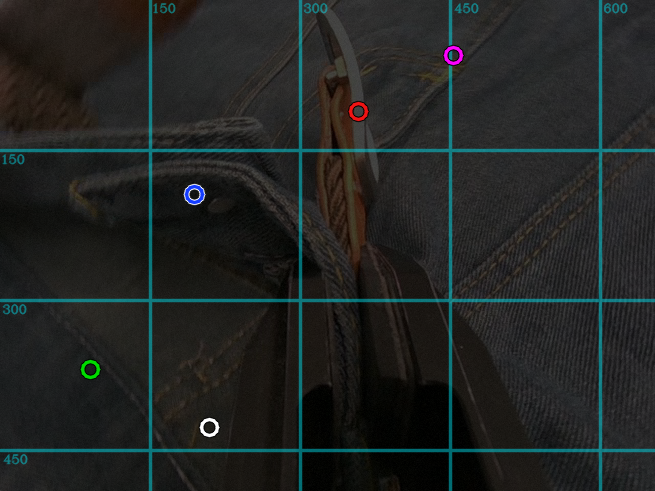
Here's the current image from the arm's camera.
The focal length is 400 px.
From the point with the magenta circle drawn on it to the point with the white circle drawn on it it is 158 millimeters.
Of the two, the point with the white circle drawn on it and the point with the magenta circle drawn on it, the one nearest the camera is the point with the white circle drawn on it.
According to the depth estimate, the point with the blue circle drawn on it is 89 millimeters from the camera.
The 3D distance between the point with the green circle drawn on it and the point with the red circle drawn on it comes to 105 millimeters.
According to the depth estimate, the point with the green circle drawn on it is 117 millimeters from the camera.
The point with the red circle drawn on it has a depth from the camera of 97 millimeters.
